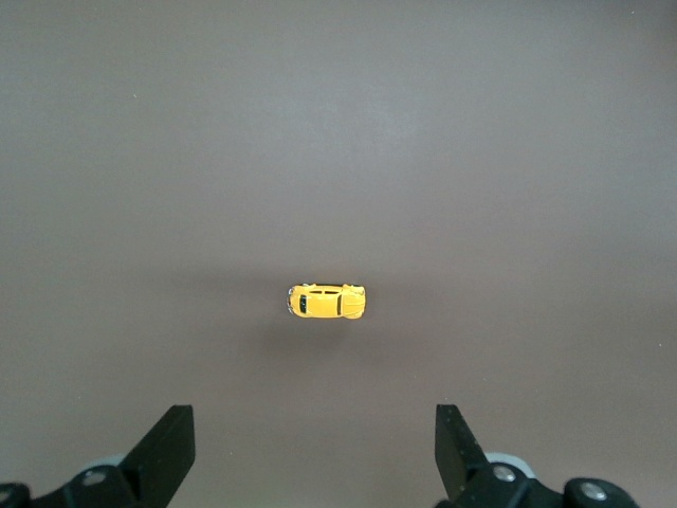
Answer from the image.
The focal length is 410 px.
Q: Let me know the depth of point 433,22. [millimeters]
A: Approx. 532 millimeters.
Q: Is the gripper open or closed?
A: Open, with its fingers apart
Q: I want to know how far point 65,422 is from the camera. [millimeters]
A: Approx. 618 millimeters.
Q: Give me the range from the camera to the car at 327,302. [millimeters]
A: Approx. 562 millimeters.
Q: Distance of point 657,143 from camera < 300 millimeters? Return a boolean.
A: False
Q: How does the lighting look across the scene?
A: The lighting is soft and rather muted, with a faint brighter patch on the surface.
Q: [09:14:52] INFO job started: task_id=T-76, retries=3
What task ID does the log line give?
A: The log line gives the task ID as T-76.
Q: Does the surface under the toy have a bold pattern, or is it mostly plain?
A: It is mostly plain, with only a few tiny light specks.
